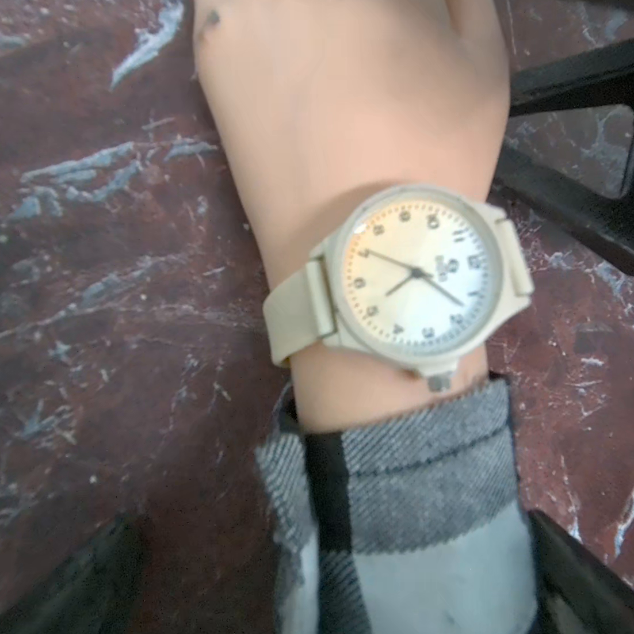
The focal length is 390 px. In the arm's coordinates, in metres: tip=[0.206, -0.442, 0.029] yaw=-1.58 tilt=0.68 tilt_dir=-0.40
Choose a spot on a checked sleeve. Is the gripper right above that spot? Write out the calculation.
Checked sleeve: at (402, 502)
Spot straight below the gripper: (324, 527)
Offset right in the picture ~ 0.008 m
Offset up in the picture ~ 0.012 m
Picture right, in the arm's axes = (cos(yaw), sin(yaw)) = (cos(-1.58), sin(-1.58)) = (-0.009, -1.000)
Picture up, in the arm's axes = (-sin(yaw), cos(yaw)) = (1.000, -0.009)
Move = offset right * picture right + offset up * picture up = 0.008 * (-0.009, -1.000) + 0.012 * (1.000, -0.009) = (0.012, -0.008) m
Target = tip + move = (0.206, -0.442) + (0.012, -0.008) = (0.218, -0.450) m
Distance to move = sqrt(0.012**2 + (-0.008)**2) = 0.014 m
Lined up (within 0.02 m)? 0.014 < 0.02, so yes
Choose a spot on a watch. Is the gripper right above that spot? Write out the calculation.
Watch: at (409, 282)
Spot straight below the gripper: (324, 527)
Offset right in the picture ~ 0.009 m
Offset up in the picture ~ 0.051 m
Picture right, in the arm's axes = (cos(yaw), sin(yaw)) = (cos(-1.58), sin(-1.58)) = (-0.009, -1.000)
Picture up, in the arm's axes = (-sin(yaw), cos(yaw)) = (1.000, -0.009)
Move = offset right * picture right + offset up * picture up = 0.009 * (-0.009, -1.000) + 0.051 * (1.000, -0.009) = (0.051, -0.009) m
Target = tip + move = (0.206, -0.442) + (0.051, -0.009) = (0.257, -0.451) m
Distance to move = sqrt(0.051**2 + (-0.009)**2) = 0.052 m
Lined up (within 0.02 m)? 0.052 >= 0.02, so no
